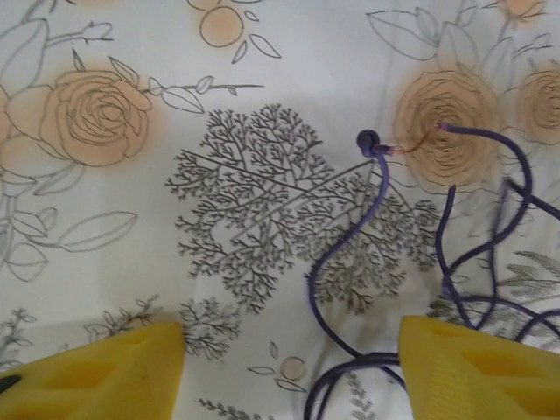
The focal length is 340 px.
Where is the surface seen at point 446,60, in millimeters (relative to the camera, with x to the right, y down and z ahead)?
(54, -49, 111)

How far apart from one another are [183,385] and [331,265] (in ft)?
0.18

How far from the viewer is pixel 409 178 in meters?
0.11

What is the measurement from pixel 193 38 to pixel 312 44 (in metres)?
0.04

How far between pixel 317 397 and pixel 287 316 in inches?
1.07

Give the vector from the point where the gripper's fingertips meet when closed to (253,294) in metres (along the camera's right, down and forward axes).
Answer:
(-0.010, -0.010, 0.005)

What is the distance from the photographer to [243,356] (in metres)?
0.10

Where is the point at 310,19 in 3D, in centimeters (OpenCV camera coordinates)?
(0.8, -5.8, 10.2)

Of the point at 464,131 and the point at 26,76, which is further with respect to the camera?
the point at 464,131

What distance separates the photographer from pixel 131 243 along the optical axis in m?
0.09

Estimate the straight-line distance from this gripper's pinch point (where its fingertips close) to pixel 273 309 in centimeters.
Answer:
1.0

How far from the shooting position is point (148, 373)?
7.2cm

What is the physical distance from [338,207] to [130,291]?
6.4 centimetres

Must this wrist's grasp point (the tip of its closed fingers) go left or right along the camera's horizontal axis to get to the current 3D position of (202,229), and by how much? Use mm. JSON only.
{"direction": "left", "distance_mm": 24}

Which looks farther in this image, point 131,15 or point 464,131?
point 464,131

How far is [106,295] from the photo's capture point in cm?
9.1

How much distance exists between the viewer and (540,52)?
118 millimetres

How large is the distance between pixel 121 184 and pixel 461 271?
109mm

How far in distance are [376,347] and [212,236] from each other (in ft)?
0.20

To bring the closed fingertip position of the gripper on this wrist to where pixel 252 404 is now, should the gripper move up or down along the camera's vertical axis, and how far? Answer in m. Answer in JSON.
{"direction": "down", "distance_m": 0.023}

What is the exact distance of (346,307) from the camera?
0.10 meters

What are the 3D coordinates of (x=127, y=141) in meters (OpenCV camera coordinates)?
(-0.042, -0.019, 0.092)

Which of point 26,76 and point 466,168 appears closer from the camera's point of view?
point 26,76

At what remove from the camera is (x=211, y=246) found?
0.317 ft

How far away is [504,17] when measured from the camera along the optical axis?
11.5 cm
